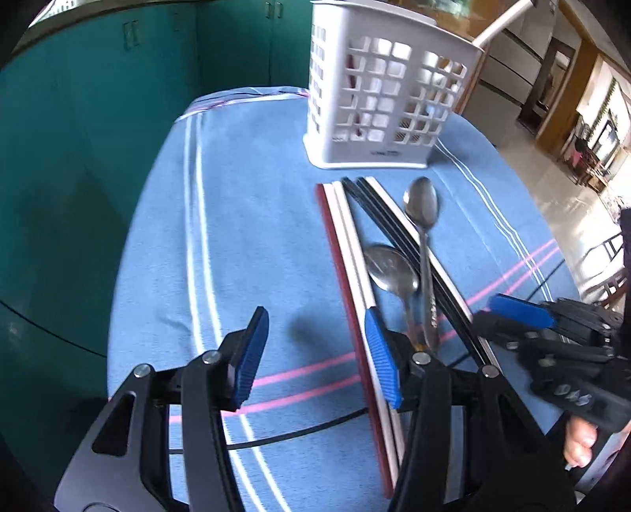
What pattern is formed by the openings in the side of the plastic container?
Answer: A grid of small holes
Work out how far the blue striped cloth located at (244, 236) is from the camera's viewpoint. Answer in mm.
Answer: 174
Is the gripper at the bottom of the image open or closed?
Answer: Open
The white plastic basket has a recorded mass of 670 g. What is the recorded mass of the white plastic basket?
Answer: 670 g
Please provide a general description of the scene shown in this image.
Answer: A table or similar surface covered with a blue cloth holds a white plastic basket, two metal spoons and several long, thin sticks in different colours. Black gripper parts with blue tips extend into the view from the bottom and the right. Dark green cabinets stand on the left, and a bright room with a shiny floor is visible at the upper right.
